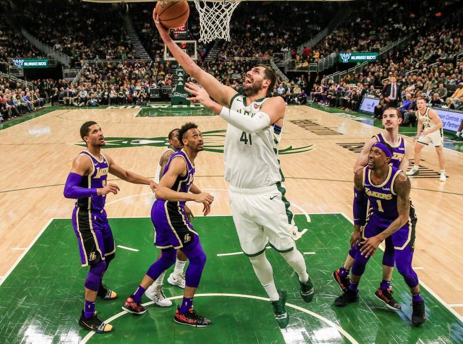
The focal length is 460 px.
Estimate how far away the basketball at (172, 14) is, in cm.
405.9
